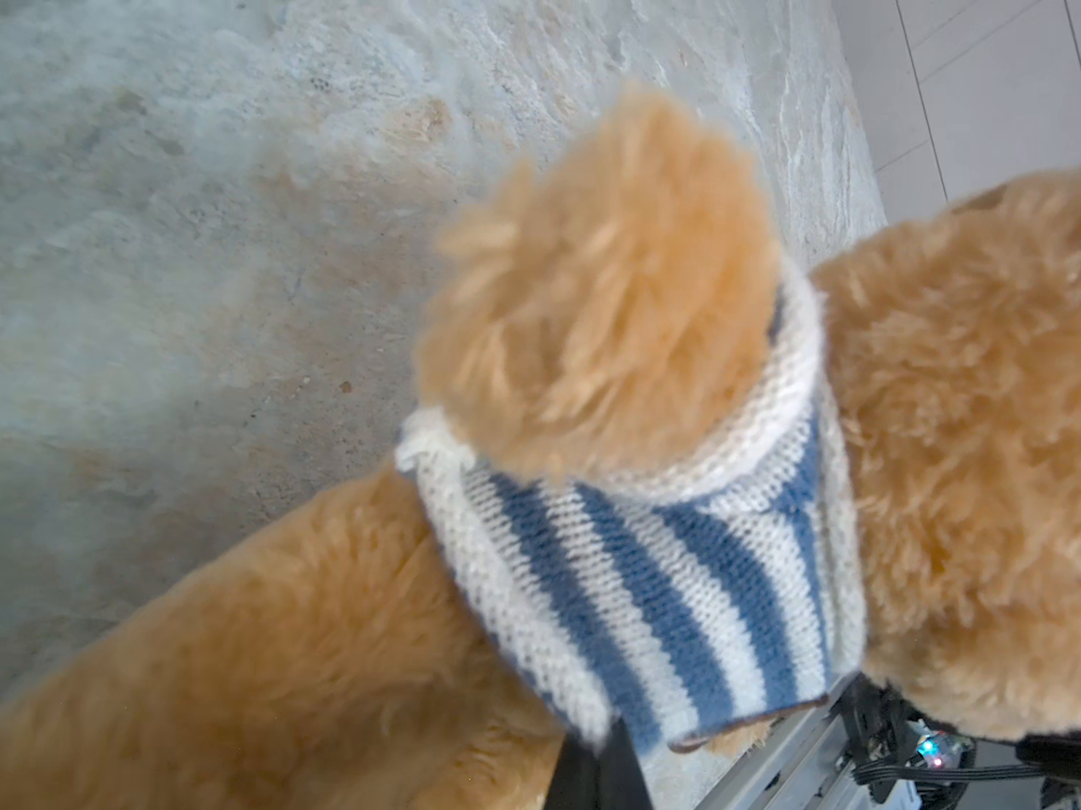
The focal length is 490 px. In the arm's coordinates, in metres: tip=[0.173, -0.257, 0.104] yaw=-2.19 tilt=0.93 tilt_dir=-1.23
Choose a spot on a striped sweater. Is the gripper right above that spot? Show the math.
Striped sweater: pixel (665, 593)
Where the gripper would land: (412, 685)
Gap right in the image ≈ -0.001 m
Gap up in the image ≈ 0.027 m
Image right, in the arm's axes = (cos(yaw), sin(yaw)) = (cos(-2.19), sin(-2.19)) = (-0.580, -0.814)
Image up, in the arm's axes = (-sin(yaw), cos(yaw)) = (0.814, -0.580)
Move = gap right × image right + gap up × image up = -0.001 × (-0.580, -0.814) + 0.027 × (0.814, -0.580) = (0.023, -0.015) m
Goal = tip + move = (0.173, -0.257) + (0.023, -0.015) = (0.196, -0.272) m
Length of the move = √(0.023² + (-0.015)²) = 0.027 m
Lined up (within 0.02 m)? 0.027 ≥ 0.02, so no
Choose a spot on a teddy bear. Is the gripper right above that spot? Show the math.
Teddy bear: pixel (1068, 356)
Where the gripper would land: (412, 685)
Gap right in the image ≈ 0.039 m
Gap up in the image ≈ 0.060 m
Image right, in the arm's axes = (cos(yaw), sin(yaw)) = (cos(-2.19), sin(-2.19)) = (-0.580, -0.814)
Image up, in the arm's axes = (-sin(yaw), cos(yaw)) = (0.814, -0.580)
Move = gap right × image right + gap up × image up = 0.039 × (-0.580, -0.814) + 0.060 × (0.814, -0.580) = (0.026, -0.067) m
Goal = tip + move = (0.173, -0.257) + (0.026, -0.067) = (0.199, -0.324) m
Length of the move = √(0.026² + (-0.067)²) = 0.072 m
Lined up (within 0.02 m)? 0.072 ≥ 0.02, so no
